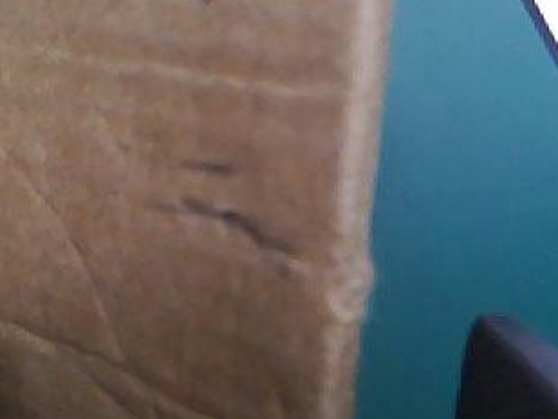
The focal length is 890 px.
Input: Work out how far point (103, 250) is from the brown cardboard box at (96, 111).
Output: 0.7 inches.
Input: depth from camera for point (49, 120)
Output: 4.4 inches.
Input: For the log: distance between point (353, 136) and point (289, 109)?
Output: 0.3 inches.
Input: Is point (318, 203) less than 5 inches out from the lens?
Output: Yes.
